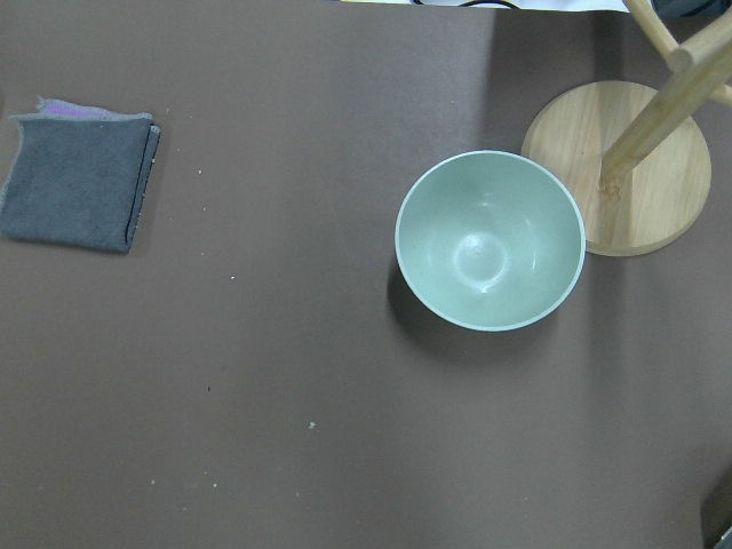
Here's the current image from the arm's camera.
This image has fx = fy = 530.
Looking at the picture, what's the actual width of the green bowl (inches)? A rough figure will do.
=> 5 inches
